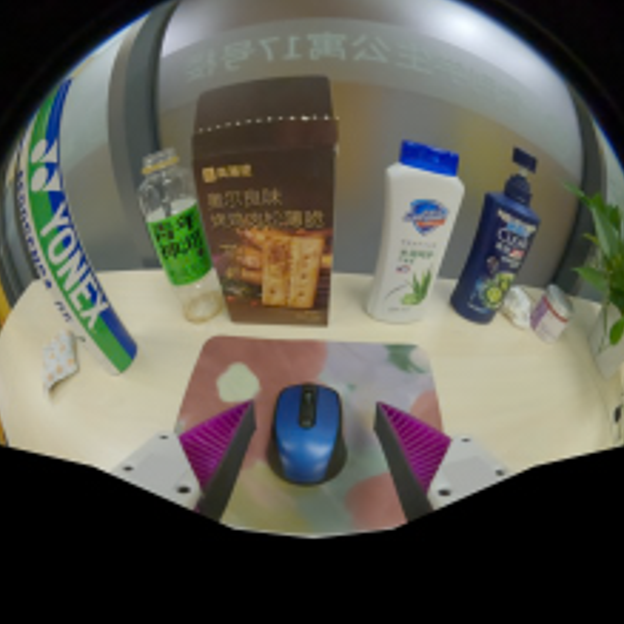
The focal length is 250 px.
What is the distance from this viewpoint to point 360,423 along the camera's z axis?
0.204 m

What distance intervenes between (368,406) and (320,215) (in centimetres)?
17.4

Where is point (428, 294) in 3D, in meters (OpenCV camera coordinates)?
(0.134, -0.020, 0.264)

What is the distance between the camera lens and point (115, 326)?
22.1 cm

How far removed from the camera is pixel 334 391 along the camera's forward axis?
20.8 centimetres

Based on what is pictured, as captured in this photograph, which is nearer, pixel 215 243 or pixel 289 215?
pixel 289 215

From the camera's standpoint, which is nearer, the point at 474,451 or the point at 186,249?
the point at 474,451

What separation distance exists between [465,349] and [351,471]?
0.651 ft

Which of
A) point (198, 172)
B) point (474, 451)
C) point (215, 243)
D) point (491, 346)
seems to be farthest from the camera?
point (491, 346)

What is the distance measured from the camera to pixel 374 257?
1.544ft

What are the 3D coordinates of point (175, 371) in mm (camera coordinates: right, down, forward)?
(-153, 67, 244)

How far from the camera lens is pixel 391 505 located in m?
0.147

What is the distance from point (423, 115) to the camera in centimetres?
26.0

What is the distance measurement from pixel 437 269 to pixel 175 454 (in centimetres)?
27.0

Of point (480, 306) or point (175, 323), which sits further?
point (175, 323)

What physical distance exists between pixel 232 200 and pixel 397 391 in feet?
0.756

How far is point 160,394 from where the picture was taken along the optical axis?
0.223m

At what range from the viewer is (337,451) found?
0.169m

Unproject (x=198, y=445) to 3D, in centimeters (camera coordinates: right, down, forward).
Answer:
(-5.4, 6.4, 9.7)

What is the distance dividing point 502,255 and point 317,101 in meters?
0.244

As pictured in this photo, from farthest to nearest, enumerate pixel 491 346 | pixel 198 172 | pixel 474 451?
pixel 491 346 > pixel 198 172 > pixel 474 451

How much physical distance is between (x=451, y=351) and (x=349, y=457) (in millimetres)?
172

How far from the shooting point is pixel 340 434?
0.587ft
